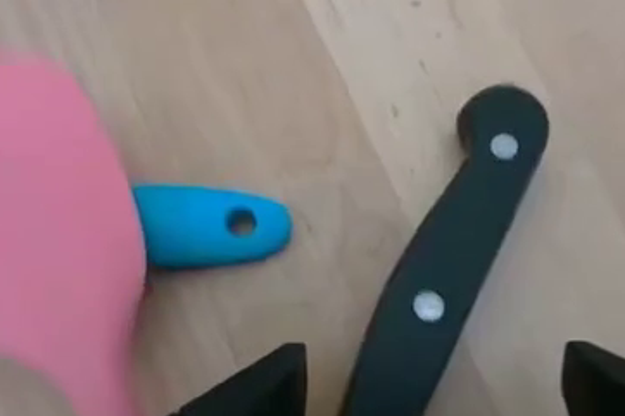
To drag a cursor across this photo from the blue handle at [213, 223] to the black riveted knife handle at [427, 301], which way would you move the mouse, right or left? right
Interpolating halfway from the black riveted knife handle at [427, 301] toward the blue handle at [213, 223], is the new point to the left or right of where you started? left
